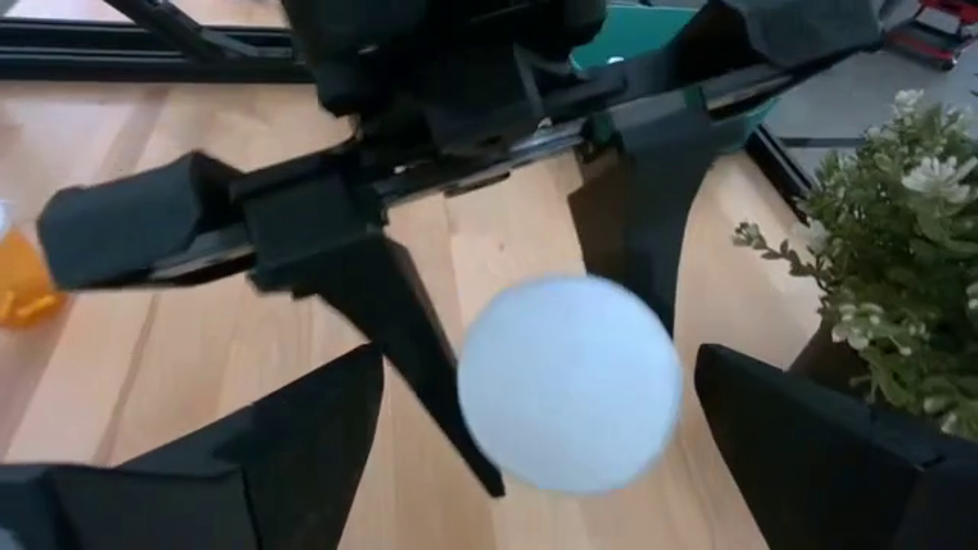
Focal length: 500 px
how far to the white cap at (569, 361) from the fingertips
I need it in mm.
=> Approximately 10 millimeters
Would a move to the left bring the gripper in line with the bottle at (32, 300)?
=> Yes
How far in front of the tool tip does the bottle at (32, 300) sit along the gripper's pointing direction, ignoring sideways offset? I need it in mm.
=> Approximately 164 millimeters
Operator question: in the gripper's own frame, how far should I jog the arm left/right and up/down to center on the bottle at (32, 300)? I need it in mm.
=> 275 millimeters left and 55 millimeters down
